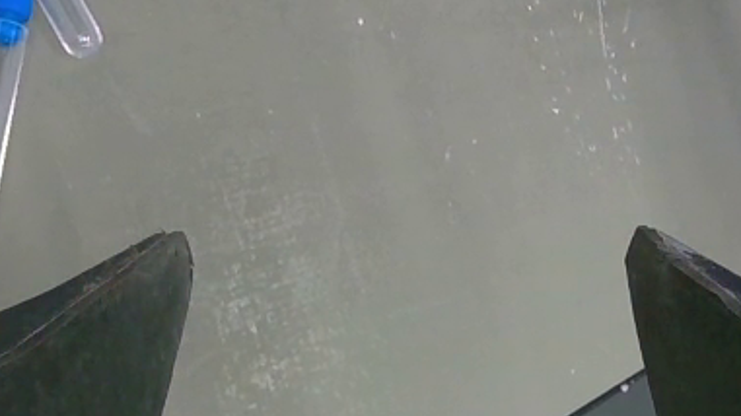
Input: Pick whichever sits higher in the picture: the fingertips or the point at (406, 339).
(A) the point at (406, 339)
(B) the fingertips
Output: B
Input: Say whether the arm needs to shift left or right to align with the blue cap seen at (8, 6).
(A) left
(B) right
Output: A
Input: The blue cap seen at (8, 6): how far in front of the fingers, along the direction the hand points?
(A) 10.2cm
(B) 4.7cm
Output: A
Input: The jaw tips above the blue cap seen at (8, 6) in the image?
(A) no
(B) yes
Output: A
